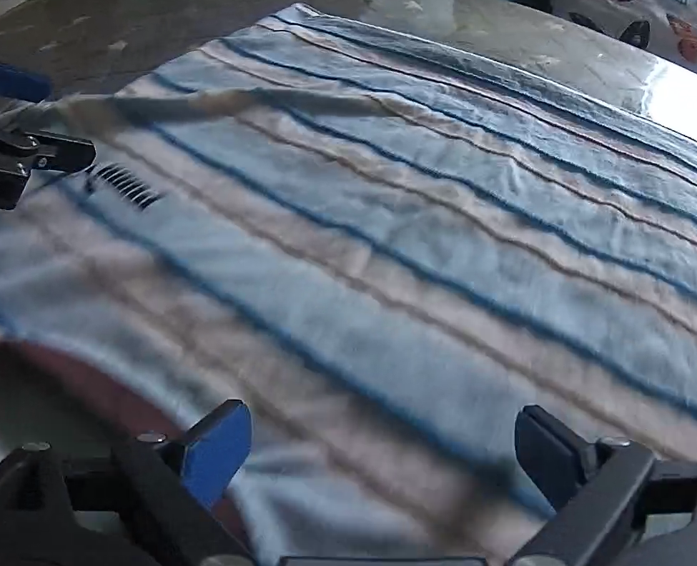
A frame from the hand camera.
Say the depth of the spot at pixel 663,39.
Approximately 1.123 meters.

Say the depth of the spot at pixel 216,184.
Approximately 0.251 meters.

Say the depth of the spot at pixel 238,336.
Approximately 0.187 meters.

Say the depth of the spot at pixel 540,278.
Approximately 0.215 meters.

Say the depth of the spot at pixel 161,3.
Approximately 0.470 meters.

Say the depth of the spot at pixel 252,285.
Approximately 0.205 meters.

